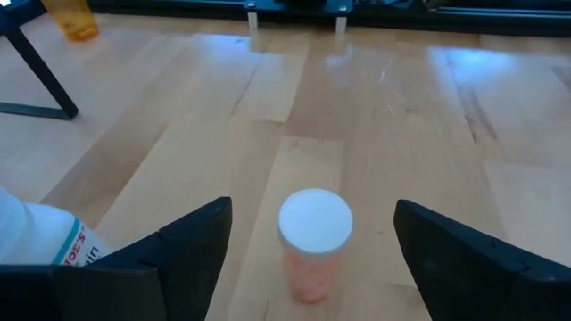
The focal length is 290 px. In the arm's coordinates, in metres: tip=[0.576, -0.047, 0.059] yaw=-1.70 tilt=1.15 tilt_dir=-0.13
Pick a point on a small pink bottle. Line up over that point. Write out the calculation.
Small pink bottle: pixel (311, 242)
Spot straight below the gripper: (315, 213)
Gap right in the picture: about -0.002 m
Gap up in the picture: about -0.013 m
Picture right, in the arm's axes = (cos(yaw), sin(yaw)) = (cos(-1.70), sin(-1.70)) = (-0.129, -0.992)
Picture up, in the arm's axes = (-sin(yaw), cos(yaw)) = (0.992, -0.129)
Move = gap right * picture right + gap up * picture up = -0.002 * (-0.129, -0.992) + (-0.013) * (0.992, -0.129) = (-0.013, 0.004) m
Target = tip + move = (0.576, -0.047) + (-0.013, 0.004) = (0.563, -0.043) m
Length of the move = sqrt((-0.013)^2 + 0.004^2) = 0.014 m
Lined up to begin with (within 0.02 m)? 0.014 < 0.02, so yes
